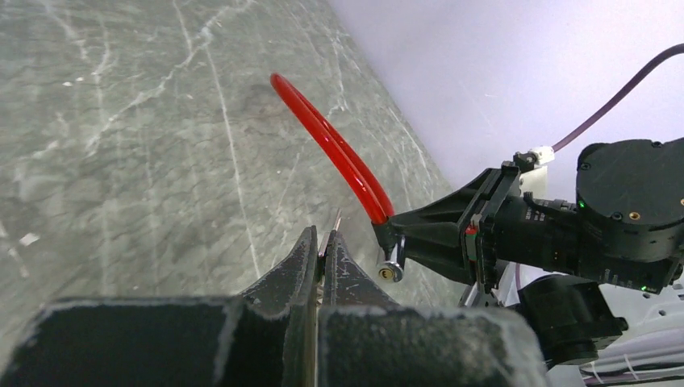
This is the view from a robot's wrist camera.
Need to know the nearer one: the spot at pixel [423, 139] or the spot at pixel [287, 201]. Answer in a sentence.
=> From the camera's viewpoint, the closer of the spot at pixel [423, 139] and the spot at pixel [287, 201] is the spot at pixel [287, 201].
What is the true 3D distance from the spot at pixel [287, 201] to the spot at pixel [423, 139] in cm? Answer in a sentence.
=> As the crow flies, the spot at pixel [287, 201] to the spot at pixel [423, 139] is 45.6 cm.
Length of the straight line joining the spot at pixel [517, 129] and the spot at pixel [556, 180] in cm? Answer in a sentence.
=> The straight-line distance between the spot at pixel [517, 129] and the spot at pixel [556, 180] is 11.1 cm.
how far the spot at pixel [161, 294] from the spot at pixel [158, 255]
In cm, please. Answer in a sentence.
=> The estimated distance from the spot at pixel [158, 255] to the spot at pixel [161, 294] is 2.7 cm.
